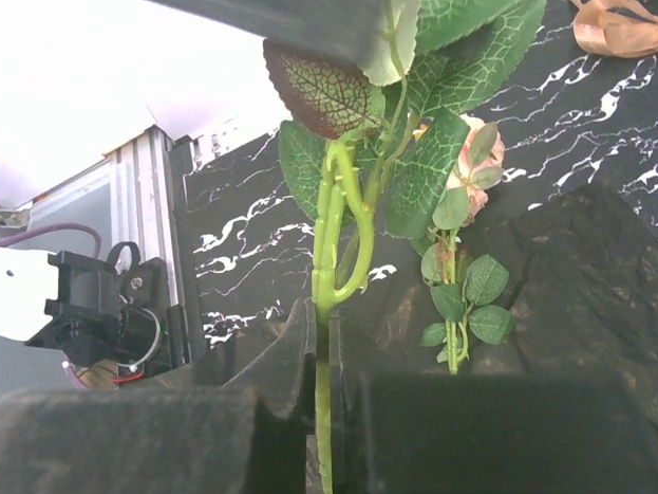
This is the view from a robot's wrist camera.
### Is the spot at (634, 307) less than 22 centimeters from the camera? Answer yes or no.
no

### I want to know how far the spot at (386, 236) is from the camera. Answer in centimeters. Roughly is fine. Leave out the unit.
47

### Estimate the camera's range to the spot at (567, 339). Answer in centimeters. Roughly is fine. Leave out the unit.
37

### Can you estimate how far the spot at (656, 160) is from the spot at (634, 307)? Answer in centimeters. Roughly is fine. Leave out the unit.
14

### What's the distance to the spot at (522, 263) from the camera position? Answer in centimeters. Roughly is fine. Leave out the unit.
40

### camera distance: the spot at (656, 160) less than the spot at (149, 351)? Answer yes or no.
yes

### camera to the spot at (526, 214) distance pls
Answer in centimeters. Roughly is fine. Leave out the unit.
42

